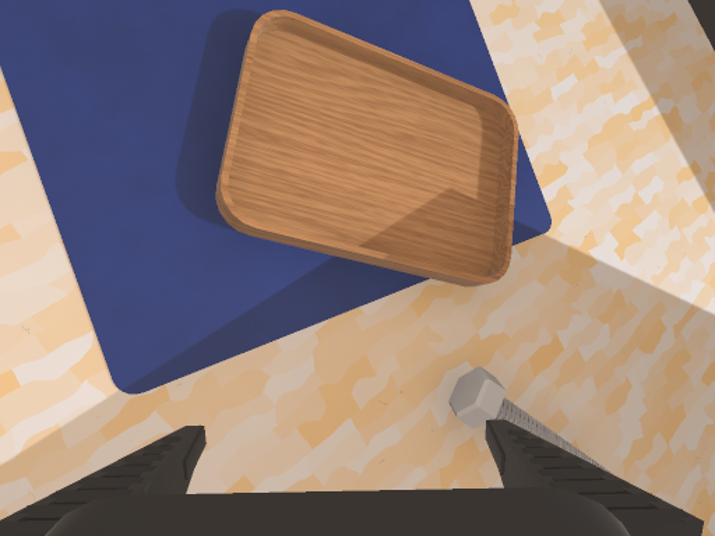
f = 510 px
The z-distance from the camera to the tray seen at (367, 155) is thirty-three centimetres.
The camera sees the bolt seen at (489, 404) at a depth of thirty centimetres.
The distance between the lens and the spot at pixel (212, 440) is twenty-six centimetres.
